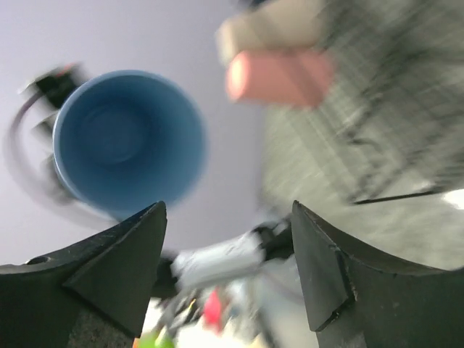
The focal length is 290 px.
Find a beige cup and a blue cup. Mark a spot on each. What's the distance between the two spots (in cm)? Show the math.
Beige cup: pixel (279, 25), depth ≈ 38.0 cm
Blue cup: pixel (129, 146), depth ≈ 22.0 cm
Offset across the image ≈ 22.7 cm
Depth offset = 38.0 - 22.0 = 16.0 cm
Distance = √(offset across the image² + depth offset²) = √(22.7² + 16.0²) = 27.8 cm
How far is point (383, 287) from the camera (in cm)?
5.2
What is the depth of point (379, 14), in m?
0.487
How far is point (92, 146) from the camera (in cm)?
20.9
